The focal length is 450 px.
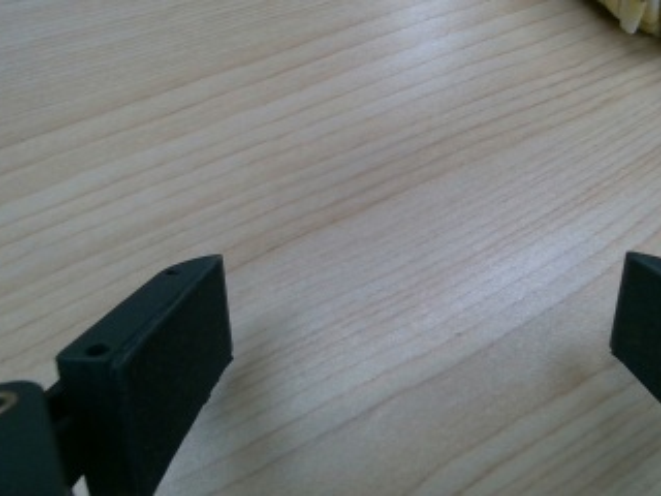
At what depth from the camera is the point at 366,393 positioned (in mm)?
103

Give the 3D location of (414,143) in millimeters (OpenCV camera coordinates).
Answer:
(26, -32, 137)

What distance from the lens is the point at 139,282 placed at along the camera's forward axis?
122 millimetres

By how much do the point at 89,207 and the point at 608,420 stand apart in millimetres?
146

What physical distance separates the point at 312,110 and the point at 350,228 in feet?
0.153

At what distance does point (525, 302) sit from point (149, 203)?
0.353ft

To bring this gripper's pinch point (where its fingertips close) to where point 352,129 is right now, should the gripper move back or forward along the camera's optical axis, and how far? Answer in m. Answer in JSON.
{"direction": "forward", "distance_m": 0.030}

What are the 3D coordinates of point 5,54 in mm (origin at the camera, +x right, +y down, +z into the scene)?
(-115, -69, 172)

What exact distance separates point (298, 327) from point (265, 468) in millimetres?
32

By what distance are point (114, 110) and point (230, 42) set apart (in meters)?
0.047

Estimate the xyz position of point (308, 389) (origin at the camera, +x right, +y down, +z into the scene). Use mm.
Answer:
(-5, 33, 105)

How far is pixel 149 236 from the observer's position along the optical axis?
129mm

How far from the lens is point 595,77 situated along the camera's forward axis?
0.477ft

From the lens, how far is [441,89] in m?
0.148

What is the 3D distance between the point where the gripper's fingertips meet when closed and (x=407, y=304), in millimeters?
7

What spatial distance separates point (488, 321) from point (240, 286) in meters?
0.064

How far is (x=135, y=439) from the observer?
0.064 meters

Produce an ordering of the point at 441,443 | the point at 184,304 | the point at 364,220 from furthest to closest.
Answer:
1. the point at 364,220
2. the point at 441,443
3. the point at 184,304

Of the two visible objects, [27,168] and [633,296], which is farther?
[27,168]

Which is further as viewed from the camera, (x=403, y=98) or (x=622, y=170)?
(x=403, y=98)

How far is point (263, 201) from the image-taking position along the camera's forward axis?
0.131m

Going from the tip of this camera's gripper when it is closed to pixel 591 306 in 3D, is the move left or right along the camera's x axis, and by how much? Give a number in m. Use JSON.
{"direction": "right", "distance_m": 0.045}

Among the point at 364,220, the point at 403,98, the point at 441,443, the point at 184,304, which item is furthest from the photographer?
the point at 403,98

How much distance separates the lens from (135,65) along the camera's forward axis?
16.4cm

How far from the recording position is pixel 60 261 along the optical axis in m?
0.127

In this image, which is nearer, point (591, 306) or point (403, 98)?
point (591, 306)

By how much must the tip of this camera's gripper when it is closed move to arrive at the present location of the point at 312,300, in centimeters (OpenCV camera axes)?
(-2.5, 0.6, 0.3)
